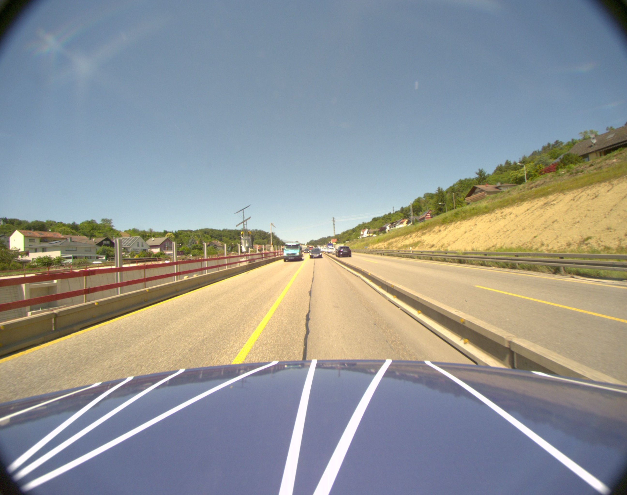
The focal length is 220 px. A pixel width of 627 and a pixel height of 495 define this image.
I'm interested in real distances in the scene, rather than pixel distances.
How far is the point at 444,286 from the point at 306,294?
534cm

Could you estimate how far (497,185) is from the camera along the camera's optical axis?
74198 mm

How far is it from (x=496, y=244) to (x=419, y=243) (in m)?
14.4

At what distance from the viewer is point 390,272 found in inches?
520

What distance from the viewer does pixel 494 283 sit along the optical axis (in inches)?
345

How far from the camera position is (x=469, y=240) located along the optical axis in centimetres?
2260

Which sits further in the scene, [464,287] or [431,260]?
[431,260]

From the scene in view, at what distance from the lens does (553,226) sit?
15422mm

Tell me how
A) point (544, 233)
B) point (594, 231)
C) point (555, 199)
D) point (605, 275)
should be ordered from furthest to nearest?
1. point (555, 199)
2. point (544, 233)
3. point (594, 231)
4. point (605, 275)

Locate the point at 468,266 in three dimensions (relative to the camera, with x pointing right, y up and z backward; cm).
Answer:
(995, -110, -1425)

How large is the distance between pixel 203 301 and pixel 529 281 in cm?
1236

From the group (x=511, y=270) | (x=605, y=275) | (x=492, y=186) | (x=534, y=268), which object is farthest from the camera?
(x=492, y=186)

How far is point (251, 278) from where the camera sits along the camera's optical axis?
41.4 ft

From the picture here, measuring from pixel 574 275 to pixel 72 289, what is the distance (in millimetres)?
47214

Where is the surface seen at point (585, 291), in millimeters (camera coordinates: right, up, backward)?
(8414, -1286, -6846)

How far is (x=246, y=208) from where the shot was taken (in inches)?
938

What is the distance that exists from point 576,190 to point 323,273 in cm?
2156

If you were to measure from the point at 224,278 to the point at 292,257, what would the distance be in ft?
44.2

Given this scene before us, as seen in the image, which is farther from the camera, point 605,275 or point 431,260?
point 431,260

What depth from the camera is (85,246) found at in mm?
73265

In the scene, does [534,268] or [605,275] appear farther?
[534,268]

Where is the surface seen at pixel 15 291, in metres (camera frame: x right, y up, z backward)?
(-6.05, -0.84, -4.45)

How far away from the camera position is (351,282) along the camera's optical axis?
10.2 meters
